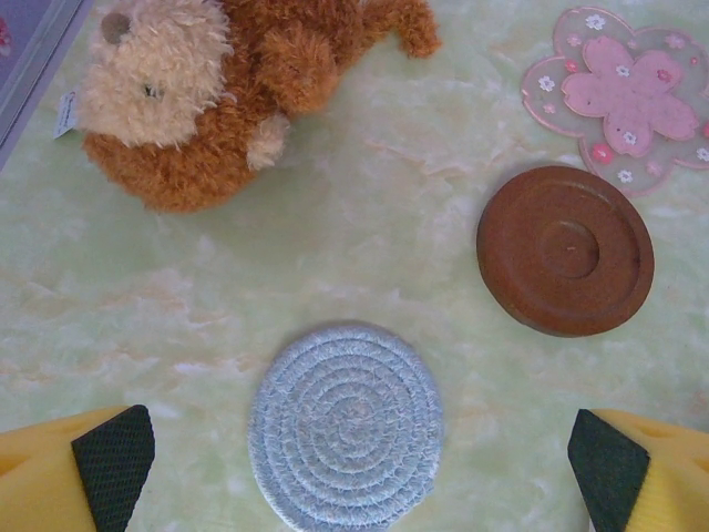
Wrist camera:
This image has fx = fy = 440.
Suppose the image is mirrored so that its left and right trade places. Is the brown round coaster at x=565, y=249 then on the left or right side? Left.
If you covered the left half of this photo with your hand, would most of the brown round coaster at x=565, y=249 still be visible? Yes.
